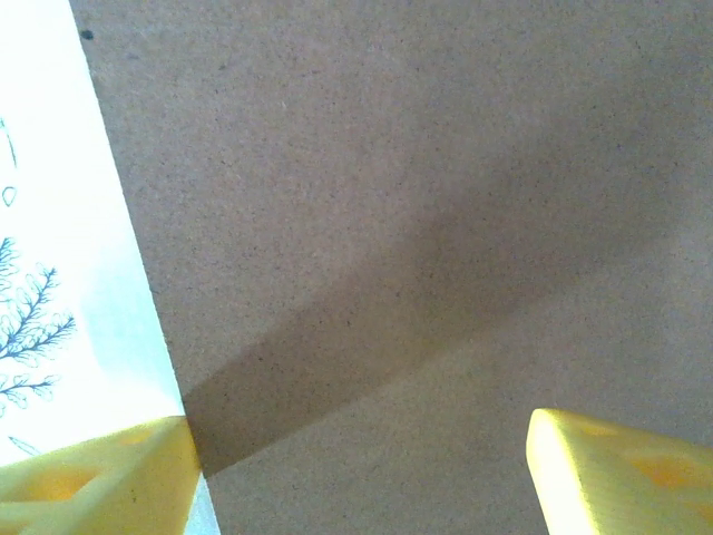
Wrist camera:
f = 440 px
Query: The surface at (187, 259): less than 200 millimetres from camera? (yes/no)
Result: Yes
Query: Camera-to-surface at (645, 128) range?
Result: Approximately 110 millimetres.
Query: How far is the surface at (31, 186) to the surface at (55, 308)?
Result: Somewhere around 26 millimetres.
Query: What distance is there between the surface at (693, 341) and the surface at (645, 128)?
Result: Close to 70 millimetres.
Query: Tell me how far into the scene the surface at (511, 104) sits, measured from the camera.
Result: It's roughly 100 millimetres from the lens.
